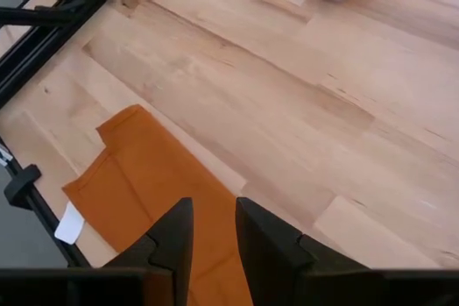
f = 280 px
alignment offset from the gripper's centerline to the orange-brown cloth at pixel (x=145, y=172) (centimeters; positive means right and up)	(-6.9, -8.3)
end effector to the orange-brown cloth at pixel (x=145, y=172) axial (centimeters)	22.9
